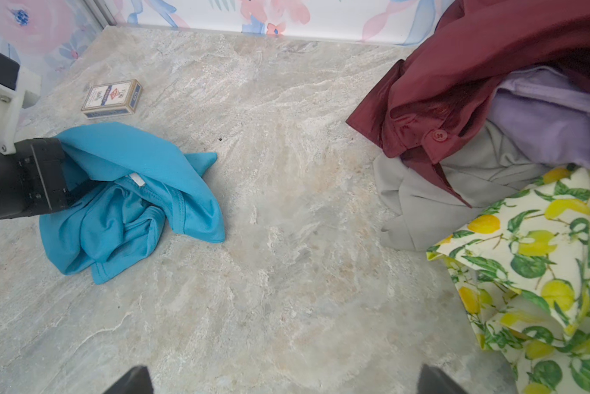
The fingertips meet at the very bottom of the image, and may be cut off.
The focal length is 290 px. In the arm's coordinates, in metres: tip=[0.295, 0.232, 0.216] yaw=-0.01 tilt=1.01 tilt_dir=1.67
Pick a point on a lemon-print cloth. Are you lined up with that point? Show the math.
Lemon-print cloth: pixel (583, 269)
Where the gripper would land if lowered straight down: (320, 392)
Gap right in the picture ≈ 0.192 m
Gap up in the picture ≈ 0.065 m
Picture right, in the arm's axes = (cos(yaw), sin(yaw)) = (cos(-0.01), sin(-0.01)) = (1.000, -0.010)
Picture up, in the arm's axes = (-sin(yaw), cos(yaw)) = (0.010, 1.000)
Move = gap right × picture right + gap up × picture up = 0.192 × (1.000, -0.010) + 0.065 × (0.010, 1.000) = (0.193, 0.063) m
Target = tip + move = (0.295, 0.232) + (0.193, 0.063) = (0.488, 0.295) m
Length of the move = √(0.193² + 0.063²) = 0.203 m
Lined up (within 0.02 m)? 0.203 ≥ 0.02, so no
